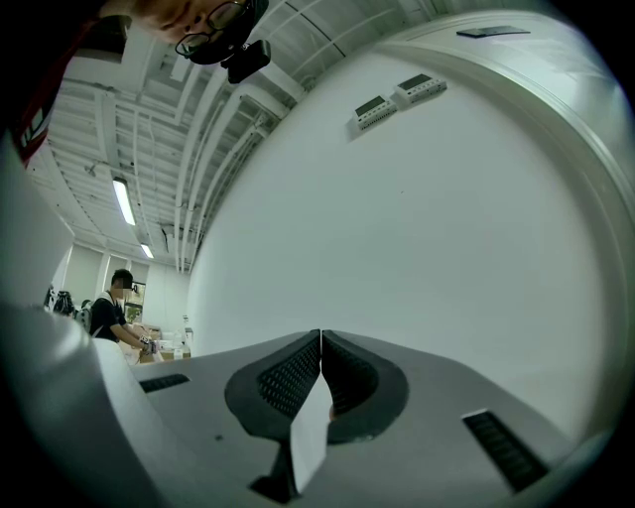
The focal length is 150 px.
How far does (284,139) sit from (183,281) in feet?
14.153

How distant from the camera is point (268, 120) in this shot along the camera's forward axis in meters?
0.807

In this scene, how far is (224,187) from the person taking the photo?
151.1 centimetres

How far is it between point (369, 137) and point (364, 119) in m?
0.050

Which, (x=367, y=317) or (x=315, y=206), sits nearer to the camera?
(x=367, y=317)

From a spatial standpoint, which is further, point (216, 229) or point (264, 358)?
point (216, 229)

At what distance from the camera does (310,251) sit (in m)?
0.271

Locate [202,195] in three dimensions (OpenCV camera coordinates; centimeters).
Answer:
(-154.2, -77.4, 161.2)

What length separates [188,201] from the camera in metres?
1.498

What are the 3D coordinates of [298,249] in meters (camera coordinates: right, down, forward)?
(-0.043, -0.010, 0.297)

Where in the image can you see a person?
(112,314)

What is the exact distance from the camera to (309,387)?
8.3cm

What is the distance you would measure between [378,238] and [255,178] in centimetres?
76.4

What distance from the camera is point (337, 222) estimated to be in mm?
243

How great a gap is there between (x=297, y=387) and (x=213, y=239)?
1.532m

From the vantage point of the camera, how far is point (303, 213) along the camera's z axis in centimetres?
31.6

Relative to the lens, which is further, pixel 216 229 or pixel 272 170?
pixel 216 229

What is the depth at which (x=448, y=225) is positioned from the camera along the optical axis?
132 mm
